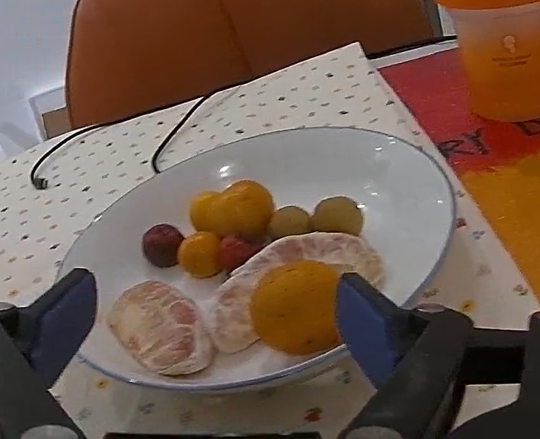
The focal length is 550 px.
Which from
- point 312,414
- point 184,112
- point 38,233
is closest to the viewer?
point 312,414

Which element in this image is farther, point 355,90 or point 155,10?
point 155,10

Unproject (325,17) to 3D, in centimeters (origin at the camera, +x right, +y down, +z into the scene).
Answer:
(7.6, -26.1, 68.8)

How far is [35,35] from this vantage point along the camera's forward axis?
1.619m

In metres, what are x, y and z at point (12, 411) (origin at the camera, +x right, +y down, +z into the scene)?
(-0.032, 0.025, 0.062)

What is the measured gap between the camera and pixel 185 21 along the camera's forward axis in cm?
66.7

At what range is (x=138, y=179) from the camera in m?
0.445

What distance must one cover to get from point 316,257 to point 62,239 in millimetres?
216

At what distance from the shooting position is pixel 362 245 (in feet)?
0.869

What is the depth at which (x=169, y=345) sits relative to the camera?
0.237m

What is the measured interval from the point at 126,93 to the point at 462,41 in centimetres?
40.8

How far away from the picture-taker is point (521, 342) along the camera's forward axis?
0.087 m

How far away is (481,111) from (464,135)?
27mm

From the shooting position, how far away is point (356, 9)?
0.673m

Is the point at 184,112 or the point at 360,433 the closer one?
the point at 360,433

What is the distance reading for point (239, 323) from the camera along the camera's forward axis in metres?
0.247

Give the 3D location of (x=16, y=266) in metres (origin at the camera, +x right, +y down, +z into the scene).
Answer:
(-0.182, 0.038, 0.373)

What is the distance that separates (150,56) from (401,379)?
0.634 m

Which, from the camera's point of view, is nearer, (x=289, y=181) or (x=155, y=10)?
(x=289, y=181)

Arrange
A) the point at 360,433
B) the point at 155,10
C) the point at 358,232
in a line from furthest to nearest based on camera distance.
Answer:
the point at 155,10 → the point at 358,232 → the point at 360,433

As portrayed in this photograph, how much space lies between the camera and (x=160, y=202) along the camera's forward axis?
1.118 feet

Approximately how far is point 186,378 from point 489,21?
0.924 feet

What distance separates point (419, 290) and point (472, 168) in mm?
165
